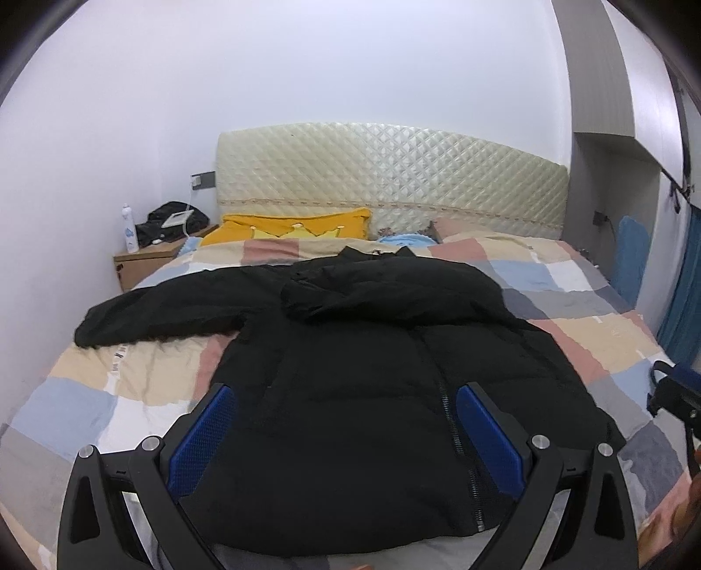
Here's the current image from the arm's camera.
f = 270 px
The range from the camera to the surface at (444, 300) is 436 millimeters.
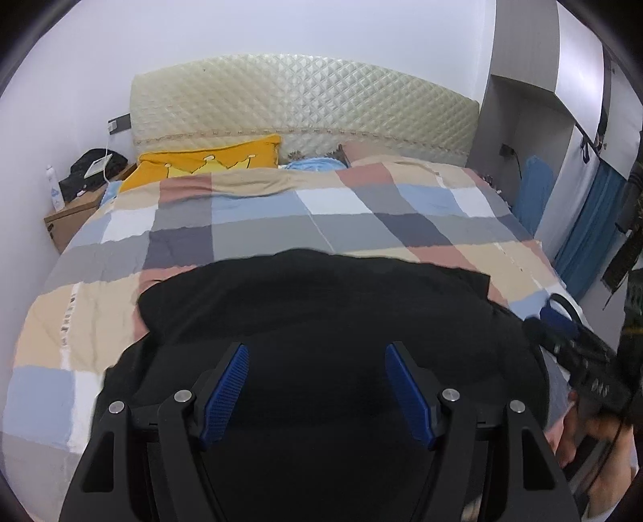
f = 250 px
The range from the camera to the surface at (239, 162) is 741 millimeters.
